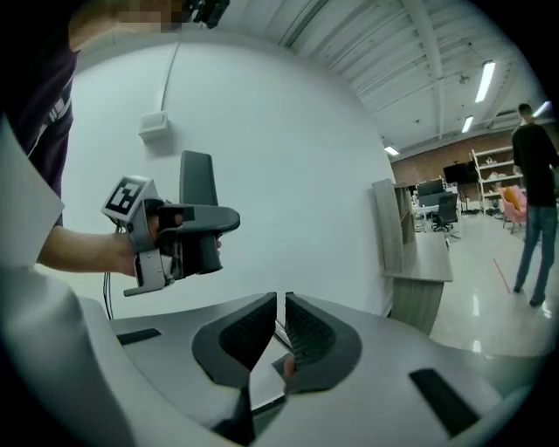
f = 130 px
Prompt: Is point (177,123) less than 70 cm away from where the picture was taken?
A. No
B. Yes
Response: B

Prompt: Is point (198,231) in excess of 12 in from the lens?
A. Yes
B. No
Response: B

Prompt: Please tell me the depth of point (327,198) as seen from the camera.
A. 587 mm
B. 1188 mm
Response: A

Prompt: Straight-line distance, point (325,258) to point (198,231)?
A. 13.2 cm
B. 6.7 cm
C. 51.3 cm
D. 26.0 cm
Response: C

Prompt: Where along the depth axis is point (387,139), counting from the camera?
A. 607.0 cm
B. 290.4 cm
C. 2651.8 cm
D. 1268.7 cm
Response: B

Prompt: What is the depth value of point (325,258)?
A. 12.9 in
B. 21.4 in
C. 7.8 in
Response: B

